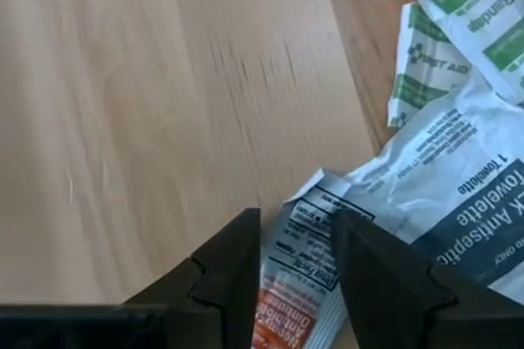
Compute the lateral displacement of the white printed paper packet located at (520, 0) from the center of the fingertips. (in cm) 4.8 to the right
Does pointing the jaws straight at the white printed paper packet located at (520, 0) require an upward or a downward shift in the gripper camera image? up
